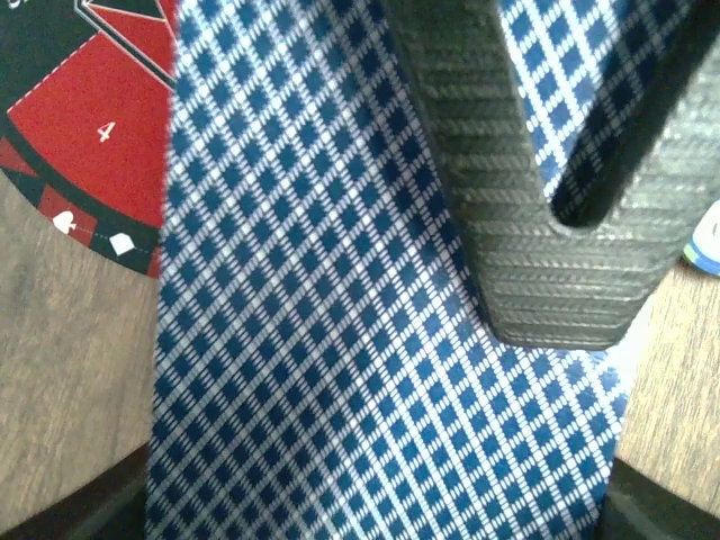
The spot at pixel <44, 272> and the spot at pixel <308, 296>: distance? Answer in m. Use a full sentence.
The actual distance between the spot at pixel <44, 272> and the spot at pixel <308, 296> is close to 0.262 meters.
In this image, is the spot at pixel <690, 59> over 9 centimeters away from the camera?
no
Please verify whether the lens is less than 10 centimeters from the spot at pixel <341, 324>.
yes
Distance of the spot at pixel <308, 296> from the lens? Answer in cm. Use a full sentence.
Measured from the camera, the spot at pixel <308, 296> is 6.8 centimeters away.
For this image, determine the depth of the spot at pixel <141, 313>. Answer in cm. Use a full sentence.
Relative to the camera, the spot at pixel <141, 313> sits at a depth of 24.5 centimeters.
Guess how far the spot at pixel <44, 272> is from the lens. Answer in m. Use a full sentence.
Measured from the camera, the spot at pixel <44, 272> is 0.258 meters away.
